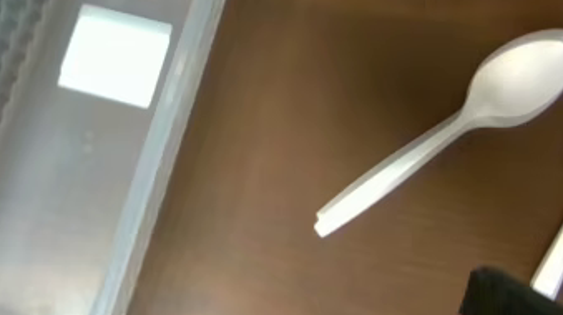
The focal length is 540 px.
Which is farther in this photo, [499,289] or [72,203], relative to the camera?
[72,203]

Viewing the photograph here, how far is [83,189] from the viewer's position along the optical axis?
305 millimetres

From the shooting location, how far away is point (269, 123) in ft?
1.038

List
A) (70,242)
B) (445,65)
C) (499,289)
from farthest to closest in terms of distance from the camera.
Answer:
(445,65), (70,242), (499,289)

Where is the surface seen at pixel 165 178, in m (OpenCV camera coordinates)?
(-0.067, 0.012, 0.305)

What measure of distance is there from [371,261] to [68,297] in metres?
0.169

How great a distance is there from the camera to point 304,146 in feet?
1.033

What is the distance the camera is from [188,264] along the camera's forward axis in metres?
0.305

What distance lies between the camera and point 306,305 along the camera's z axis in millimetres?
304

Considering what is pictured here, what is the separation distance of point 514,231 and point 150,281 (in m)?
0.199

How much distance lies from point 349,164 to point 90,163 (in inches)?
5.89

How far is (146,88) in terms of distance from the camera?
314mm

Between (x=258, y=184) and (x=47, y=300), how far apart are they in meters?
0.136

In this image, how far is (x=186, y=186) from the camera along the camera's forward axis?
1.019 ft

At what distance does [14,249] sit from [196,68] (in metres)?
0.149

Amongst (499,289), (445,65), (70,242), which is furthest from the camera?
(445,65)

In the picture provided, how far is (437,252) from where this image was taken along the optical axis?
1.013 feet

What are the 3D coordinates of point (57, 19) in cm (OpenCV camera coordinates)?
(-14.0, -8.7, 31.7)

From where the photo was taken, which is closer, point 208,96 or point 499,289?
point 499,289

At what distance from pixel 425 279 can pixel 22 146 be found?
24.1cm

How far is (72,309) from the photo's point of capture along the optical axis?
297 millimetres

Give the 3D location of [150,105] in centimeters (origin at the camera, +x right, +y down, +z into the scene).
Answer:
(-7.8, -3.1, 31.3)

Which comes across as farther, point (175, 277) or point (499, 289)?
point (175, 277)
